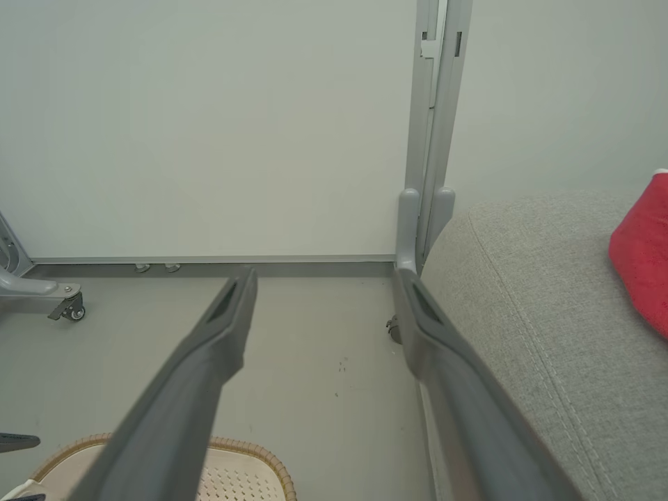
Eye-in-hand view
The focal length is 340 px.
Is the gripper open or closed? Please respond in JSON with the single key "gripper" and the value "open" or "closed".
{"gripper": "open"}
Let me know the depth of the grey metal post at pixel (436, 139). Report lengths in centimeters.
roughly 63.3 centimetres
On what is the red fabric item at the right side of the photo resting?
The grey upholstered furniture
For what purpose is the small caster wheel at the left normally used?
It is normally used to allow the item to which it is attached to be rolled across the floor.
